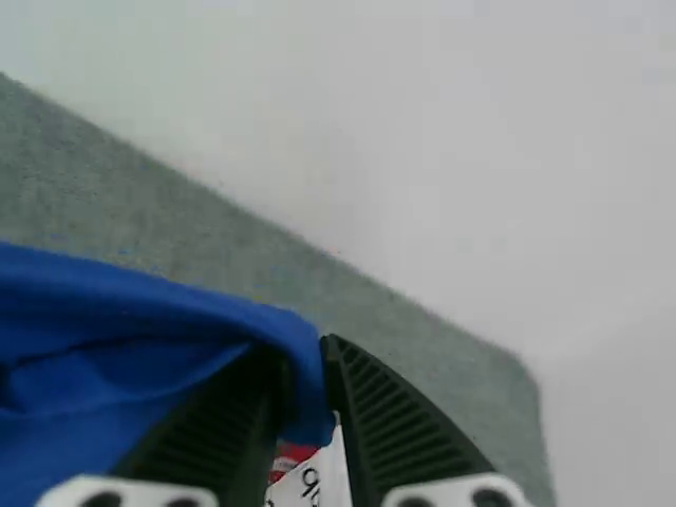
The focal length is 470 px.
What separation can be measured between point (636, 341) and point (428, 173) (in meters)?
0.34

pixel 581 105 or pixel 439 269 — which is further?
pixel 439 269

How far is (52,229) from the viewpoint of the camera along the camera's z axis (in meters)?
0.40

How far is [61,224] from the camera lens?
406 millimetres

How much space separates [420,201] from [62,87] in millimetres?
382

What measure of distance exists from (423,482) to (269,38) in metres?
0.42

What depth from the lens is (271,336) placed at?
121mm

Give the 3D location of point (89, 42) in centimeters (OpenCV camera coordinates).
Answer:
(-23.8, -19.4, 43.8)

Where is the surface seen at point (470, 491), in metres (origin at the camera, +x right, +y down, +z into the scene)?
(0.019, 0.036, 0.073)

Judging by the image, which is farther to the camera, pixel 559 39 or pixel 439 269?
pixel 439 269

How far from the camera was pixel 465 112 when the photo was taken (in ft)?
1.50

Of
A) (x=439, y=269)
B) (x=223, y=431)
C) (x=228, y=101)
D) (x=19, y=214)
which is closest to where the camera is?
(x=223, y=431)

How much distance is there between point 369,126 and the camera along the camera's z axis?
474mm

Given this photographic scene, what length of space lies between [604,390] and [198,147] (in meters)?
0.55

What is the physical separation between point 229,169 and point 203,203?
4.7 cm

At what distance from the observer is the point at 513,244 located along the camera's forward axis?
562 mm

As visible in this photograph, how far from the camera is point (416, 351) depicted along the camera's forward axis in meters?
0.58

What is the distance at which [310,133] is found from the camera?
1.590 ft

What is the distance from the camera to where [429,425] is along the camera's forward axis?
91mm

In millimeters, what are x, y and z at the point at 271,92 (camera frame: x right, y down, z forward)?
(-73, -155, 458)

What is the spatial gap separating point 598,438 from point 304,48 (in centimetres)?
53.4

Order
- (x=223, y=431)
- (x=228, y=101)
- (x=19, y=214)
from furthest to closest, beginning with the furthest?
1. (x=228, y=101)
2. (x=19, y=214)
3. (x=223, y=431)

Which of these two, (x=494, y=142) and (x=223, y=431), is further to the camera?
(x=494, y=142)
